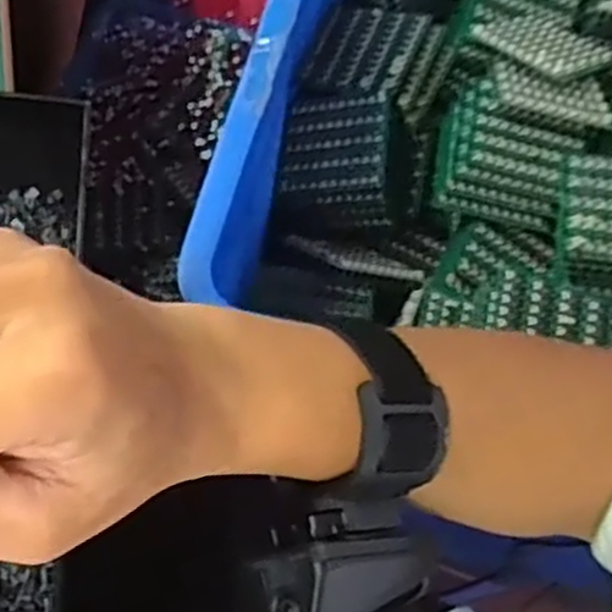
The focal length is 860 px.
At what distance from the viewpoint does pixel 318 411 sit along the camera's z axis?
255mm

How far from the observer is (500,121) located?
2.115 feet

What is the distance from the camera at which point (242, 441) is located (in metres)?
0.24

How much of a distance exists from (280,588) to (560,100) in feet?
1.54

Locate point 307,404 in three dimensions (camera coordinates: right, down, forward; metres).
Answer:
(0.000, 0.029, 0.254)

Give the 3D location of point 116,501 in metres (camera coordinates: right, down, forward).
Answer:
(-0.048, 0.049, 0.209)

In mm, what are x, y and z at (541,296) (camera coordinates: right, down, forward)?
(130, -3, 512)

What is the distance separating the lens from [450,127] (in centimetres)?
66.9

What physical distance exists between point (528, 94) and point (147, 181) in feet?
1.05

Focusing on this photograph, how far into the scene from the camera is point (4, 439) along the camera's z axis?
0.18 m

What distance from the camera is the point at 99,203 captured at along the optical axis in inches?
30.53

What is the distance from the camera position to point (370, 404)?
0.26 metres

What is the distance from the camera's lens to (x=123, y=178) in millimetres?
769

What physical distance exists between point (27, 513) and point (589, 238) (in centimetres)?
43.4

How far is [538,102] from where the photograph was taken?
63.0cm

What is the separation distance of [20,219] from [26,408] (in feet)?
0.69
